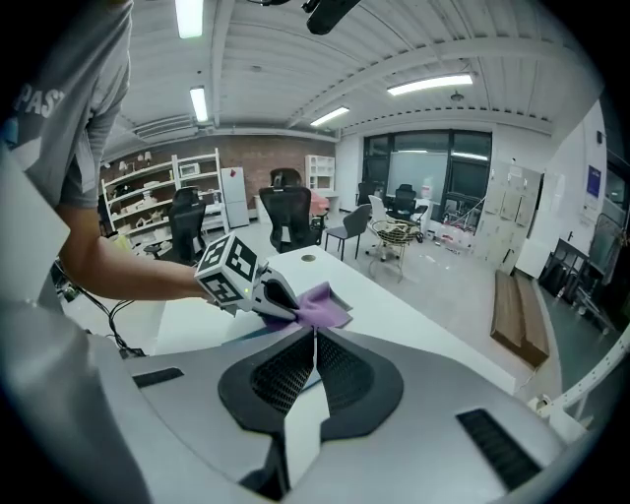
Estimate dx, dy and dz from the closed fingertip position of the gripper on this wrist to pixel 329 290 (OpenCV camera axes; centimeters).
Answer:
(3.7, 4.2, 25.6)

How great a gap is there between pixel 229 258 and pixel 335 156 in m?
5.68

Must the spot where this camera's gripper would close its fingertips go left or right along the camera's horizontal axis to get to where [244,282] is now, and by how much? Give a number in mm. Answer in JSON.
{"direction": "left", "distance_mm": 91}

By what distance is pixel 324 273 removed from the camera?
1.615 feet

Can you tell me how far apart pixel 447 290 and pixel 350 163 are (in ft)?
14.35

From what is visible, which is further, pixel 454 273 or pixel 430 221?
pixel 430 221

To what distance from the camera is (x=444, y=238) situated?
258.5 centimetres

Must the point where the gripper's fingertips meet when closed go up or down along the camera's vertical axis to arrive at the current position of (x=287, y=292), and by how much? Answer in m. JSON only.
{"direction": "down", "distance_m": 0.028}

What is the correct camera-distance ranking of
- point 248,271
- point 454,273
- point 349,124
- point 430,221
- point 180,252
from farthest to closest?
point 349,124
point 430,221
point 454,273
point 180,252
point 248,271

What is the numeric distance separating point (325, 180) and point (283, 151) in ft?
5.49

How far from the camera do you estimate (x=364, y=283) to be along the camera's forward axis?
0.45 metres

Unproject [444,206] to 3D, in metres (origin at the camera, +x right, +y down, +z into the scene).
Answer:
(2.950, -1.083, 2.744)

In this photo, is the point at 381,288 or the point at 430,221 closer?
the point at 381,288

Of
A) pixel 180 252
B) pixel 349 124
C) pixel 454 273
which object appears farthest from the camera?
pixel 349 124

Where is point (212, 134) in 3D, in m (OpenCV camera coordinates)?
(-2.498, -2.821, 2.527)

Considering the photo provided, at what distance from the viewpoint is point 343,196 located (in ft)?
16.11

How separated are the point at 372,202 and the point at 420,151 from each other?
2.71m

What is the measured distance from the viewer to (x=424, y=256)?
7.244ft

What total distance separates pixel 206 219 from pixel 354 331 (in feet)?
9.12

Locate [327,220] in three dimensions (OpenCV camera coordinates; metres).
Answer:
(0.279, -0.879, 4.039)

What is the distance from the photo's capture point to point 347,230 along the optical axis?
5.507ft

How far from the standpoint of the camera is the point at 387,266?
1.95m

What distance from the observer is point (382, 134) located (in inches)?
132.45

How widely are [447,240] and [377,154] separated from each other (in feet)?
10.10

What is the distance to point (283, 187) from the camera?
1173 millimetres

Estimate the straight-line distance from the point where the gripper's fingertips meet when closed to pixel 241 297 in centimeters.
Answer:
12.3

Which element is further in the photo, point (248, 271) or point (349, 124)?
point (349, 124)
